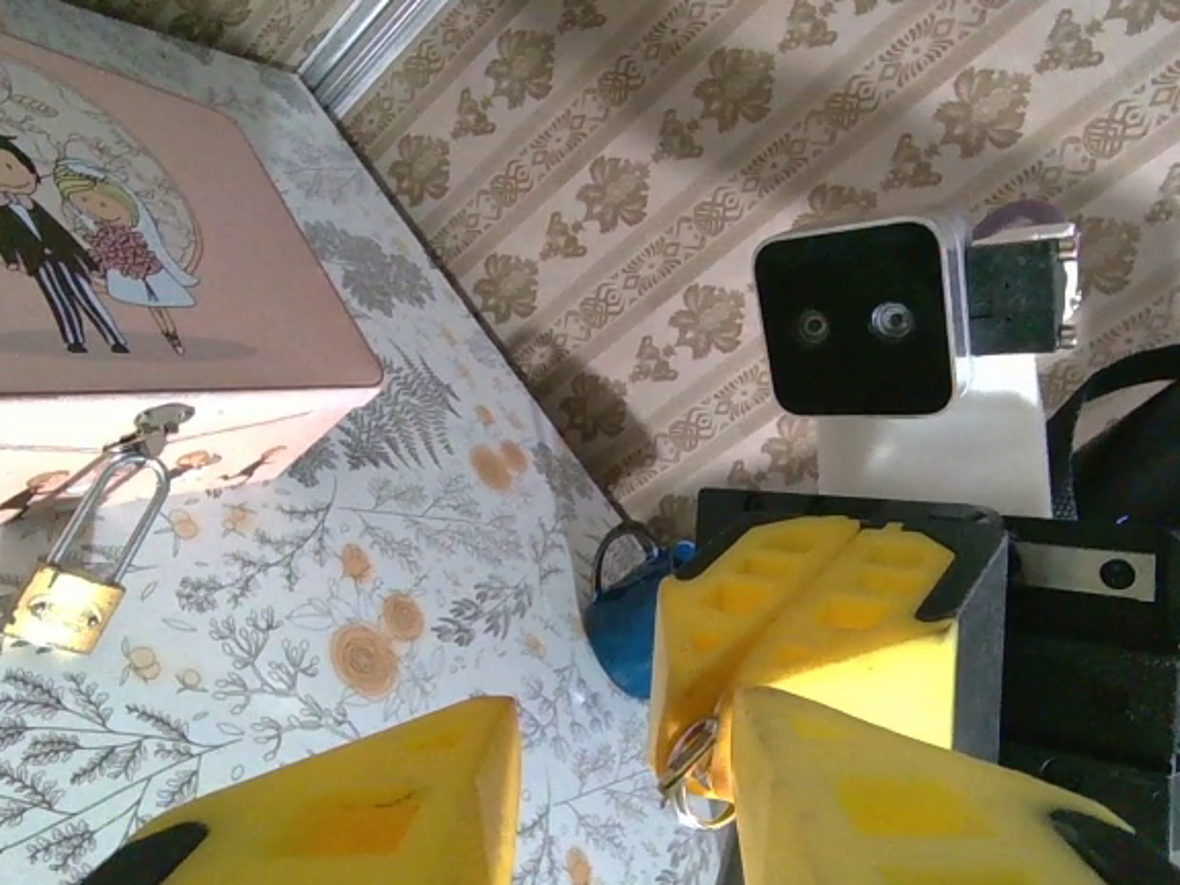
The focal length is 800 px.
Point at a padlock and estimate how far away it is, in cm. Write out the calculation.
Position in the image: (64, 610)
Opposite edges: (43, 646), (151, 457)
Apparent size = √((151 - 43)² + (646 - 457)²) = 218 px
Real size ≈ 7.3 cm
Distance = focal length · real size / apparent size = 800 · 7.3 / 218 = 26.8 cm
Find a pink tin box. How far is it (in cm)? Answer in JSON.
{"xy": [134, 267], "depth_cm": 30.0}
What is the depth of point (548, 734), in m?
0.470
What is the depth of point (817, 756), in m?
0.073
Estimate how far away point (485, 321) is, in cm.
78.1
